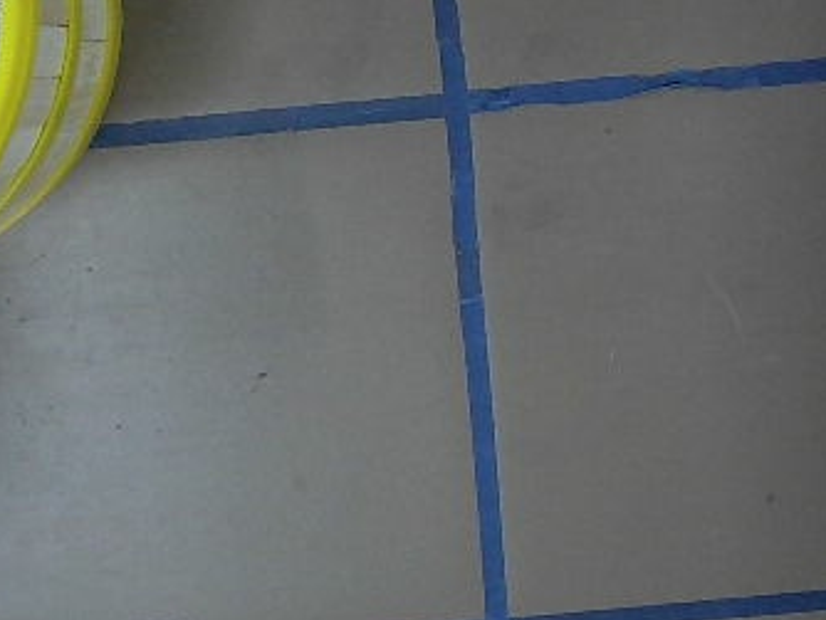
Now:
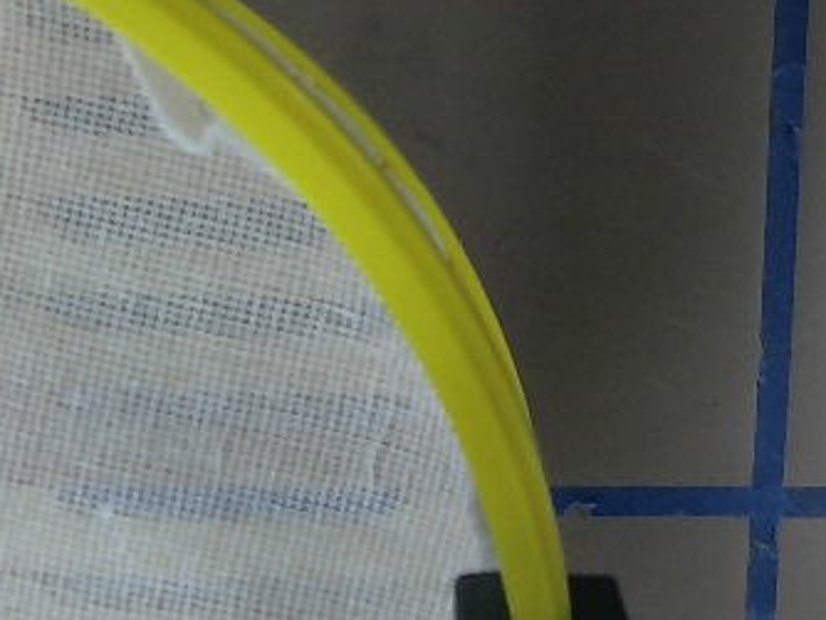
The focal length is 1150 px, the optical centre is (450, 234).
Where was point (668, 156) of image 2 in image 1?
out of view
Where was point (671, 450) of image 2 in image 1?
out of view
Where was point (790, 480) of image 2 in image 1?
out of view
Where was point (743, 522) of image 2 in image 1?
out of view
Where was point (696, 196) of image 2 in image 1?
out of view
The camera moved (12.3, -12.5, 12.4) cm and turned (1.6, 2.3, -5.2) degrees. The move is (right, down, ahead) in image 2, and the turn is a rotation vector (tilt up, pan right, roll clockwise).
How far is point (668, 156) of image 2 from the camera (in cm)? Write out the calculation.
Match in image 1: out of view, so can't triangulate
Estimated depth ≈ 34.4 cm
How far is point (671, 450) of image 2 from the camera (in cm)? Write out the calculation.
Match in image 1: out of view, so can't triangulate
Estimated depth ≈ 35.9 cm
